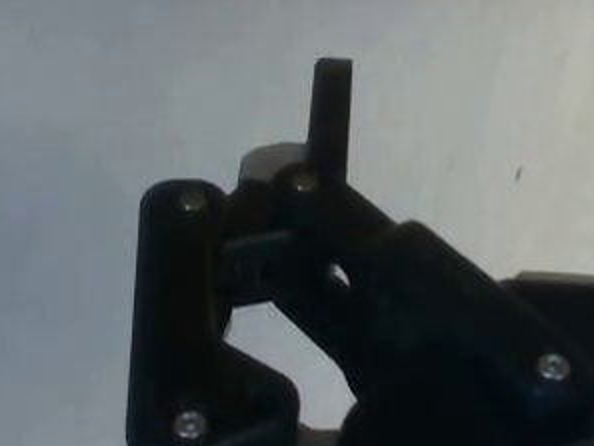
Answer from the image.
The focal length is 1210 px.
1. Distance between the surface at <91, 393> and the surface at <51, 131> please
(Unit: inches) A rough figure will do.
4
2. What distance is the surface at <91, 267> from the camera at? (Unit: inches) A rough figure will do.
18
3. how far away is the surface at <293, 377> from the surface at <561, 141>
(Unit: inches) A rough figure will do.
5
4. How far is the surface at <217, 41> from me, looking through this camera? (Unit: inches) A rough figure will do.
16
